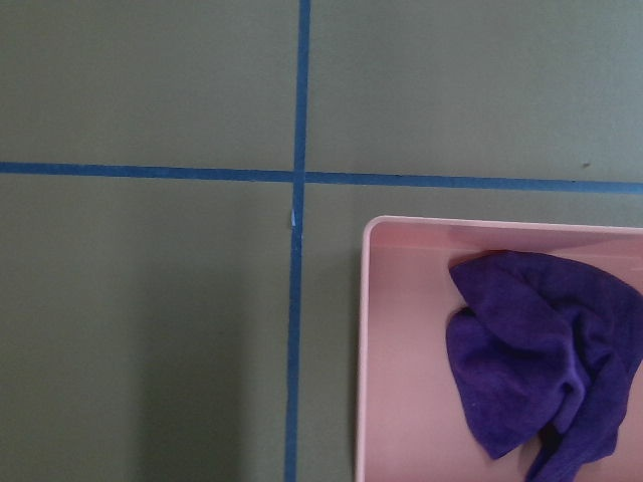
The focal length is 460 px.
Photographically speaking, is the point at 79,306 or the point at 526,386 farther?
the point at 79,306

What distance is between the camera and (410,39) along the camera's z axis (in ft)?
1.418

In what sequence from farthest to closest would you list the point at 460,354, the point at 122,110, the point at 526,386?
the point at 122,110, the point at 460,354, the point at 526,386

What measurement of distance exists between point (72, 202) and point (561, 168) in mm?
440

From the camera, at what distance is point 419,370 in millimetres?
401

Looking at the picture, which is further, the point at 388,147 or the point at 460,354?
the point at 388,147

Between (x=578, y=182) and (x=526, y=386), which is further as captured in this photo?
(x=578, y=182)

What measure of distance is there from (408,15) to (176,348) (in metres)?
0.369

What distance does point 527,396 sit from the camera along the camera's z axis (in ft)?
1.177

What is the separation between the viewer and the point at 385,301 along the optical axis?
40.6cm

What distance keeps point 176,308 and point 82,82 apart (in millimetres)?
222

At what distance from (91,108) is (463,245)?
35.2cm

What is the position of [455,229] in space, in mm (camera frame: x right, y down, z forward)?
(95, -7, 331)

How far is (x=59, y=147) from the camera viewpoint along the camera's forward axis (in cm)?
41.5

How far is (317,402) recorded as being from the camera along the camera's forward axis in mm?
400

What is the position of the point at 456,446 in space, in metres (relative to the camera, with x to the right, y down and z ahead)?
(0.114, 0.177, 0.396)

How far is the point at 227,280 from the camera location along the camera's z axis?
408 mm

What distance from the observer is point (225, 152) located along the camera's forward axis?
418mm

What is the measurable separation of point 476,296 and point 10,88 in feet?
1.481

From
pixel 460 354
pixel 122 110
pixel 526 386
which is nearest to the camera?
pixel 526 386

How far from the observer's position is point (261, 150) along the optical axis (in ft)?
1.375

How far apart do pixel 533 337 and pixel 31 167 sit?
452mm

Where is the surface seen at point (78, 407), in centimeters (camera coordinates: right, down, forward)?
(-20.8, 14.3, 39.4)
